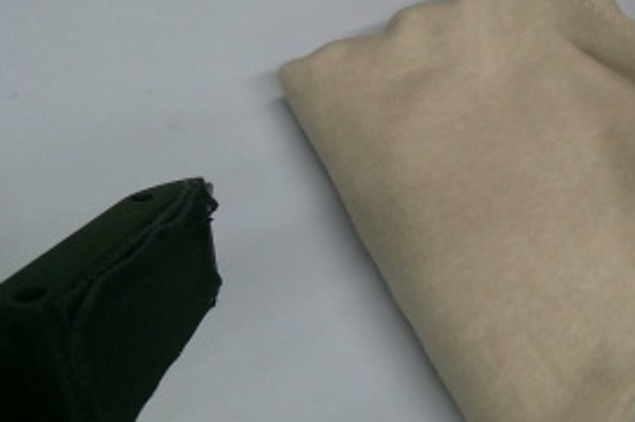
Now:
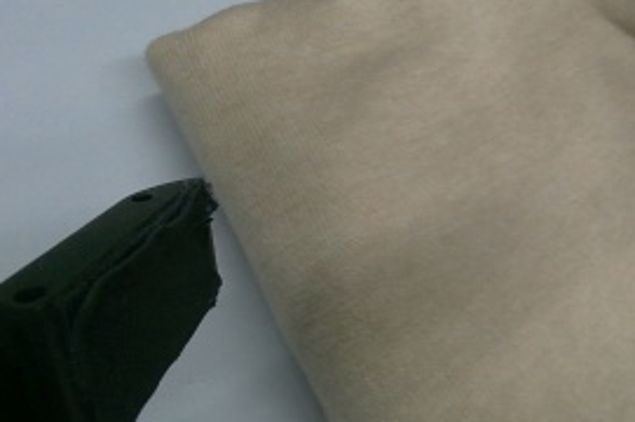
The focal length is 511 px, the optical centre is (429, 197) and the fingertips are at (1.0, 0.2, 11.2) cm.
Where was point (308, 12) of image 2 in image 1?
[376, 46]
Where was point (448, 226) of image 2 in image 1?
[464, 178]
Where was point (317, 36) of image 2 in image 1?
[383, 61]
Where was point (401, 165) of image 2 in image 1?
[436, 141]
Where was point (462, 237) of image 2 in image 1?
[472, 186]
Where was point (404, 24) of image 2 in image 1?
[436, 53]
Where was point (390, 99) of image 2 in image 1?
[428, 101]
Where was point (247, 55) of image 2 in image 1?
[341, 74]
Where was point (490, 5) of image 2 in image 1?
[494, 38]
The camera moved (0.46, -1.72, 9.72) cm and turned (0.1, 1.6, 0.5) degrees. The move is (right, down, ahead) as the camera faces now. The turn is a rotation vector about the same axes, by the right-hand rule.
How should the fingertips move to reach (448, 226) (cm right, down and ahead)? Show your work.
Same point in image 1: (464, 178)
Lens distortion: small
Without the rotation = (464, 178) rotated by (-0.1, -1.6, -0.5) degrees = (450, 179)
Parallax in y = 179 - 226 = -47 px
Pixels from centre = 179 - 197 = -18 px
Depth = (focal length × move down - pixels from centre × move ahead) / parallax = (511 × (-1.72) - (-18) × 9.72) / (-47) = (-878.92 - (-174.96)) / (-47) = -703.96 / (-47) = 15.0 cm
Right of the camera = (x - centre x) × depth / focal length = (448 - 429) × 15.0 / 511 = 0.6 cm
Down from the camera = (y - centre y) × depth / focal length = (226 - 197) × 15.0 / 511 = 0.9 cm
Offset = (right, down, depth) - fingertips = (0.6, 0.9, 15.0) - (1.0, 0.2, 11.2) = (-0.4, 0.7, 3.8) cm
Would the fingertips close on that exact spot? no
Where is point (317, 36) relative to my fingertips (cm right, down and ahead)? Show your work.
Same point in image 1: (383, 61)
Lens distortion: small
Without the rotation = (383, 61) rotated by (-0.1, -1.6, -0.5) degrees = (367, 62)
Parallax in x = 367 - 317 = 50 px
Pixels from centre = 367 - 429 = -62 px
Depth = (focal length × move right - pixels from centre × move ahead) / parallax = (511 × 0.46 - (-62) × 9.72) / 50 = (235.06 - (-602.64)) / 50 = 837.7 / 50 = 16.8 cm
Right of the camera = (x - centre x) × depth / focal length = (317 - 429) × 16.8 / 511 = -3.7 cm
Down from the camera = (y - centre y) × depth / focal length = (36 - 197) × 16.8 / 511 = -5.3 cm
Offset = (right, down, depth) - fingertips = (-3.7, -5.3, 16.8) - (1.0, 0.2, 11.2) = (-4.7, -5.5, 5.6) cm
Would the fingertips close on that exact spot? no
